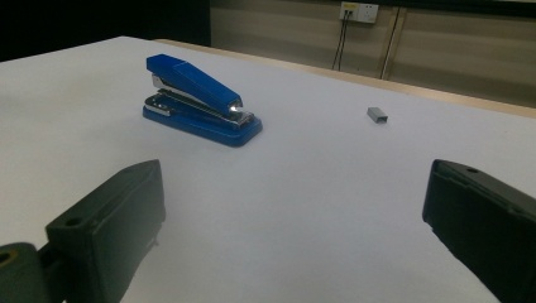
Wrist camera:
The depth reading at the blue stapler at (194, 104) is twenty-eight centimetres.
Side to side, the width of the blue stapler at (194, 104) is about six centimetres.
